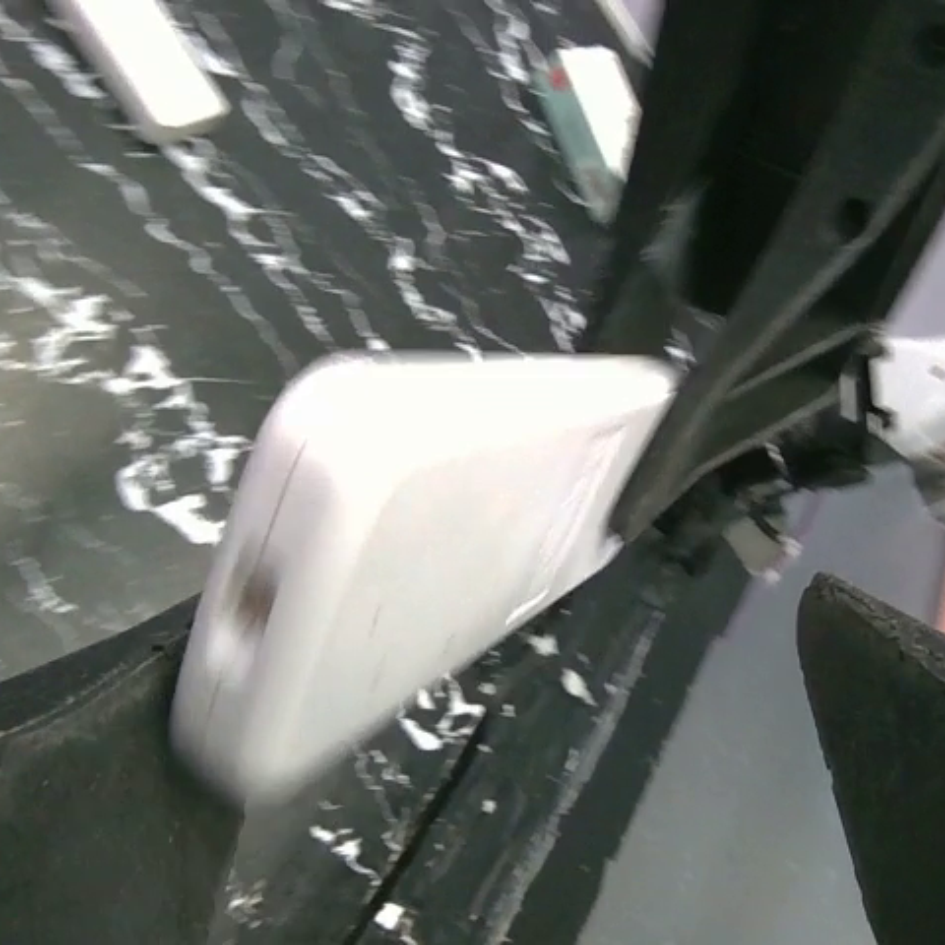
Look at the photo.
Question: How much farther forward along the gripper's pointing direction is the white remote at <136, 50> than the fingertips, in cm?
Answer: 31.3

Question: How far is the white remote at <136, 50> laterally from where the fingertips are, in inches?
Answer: left 7.4

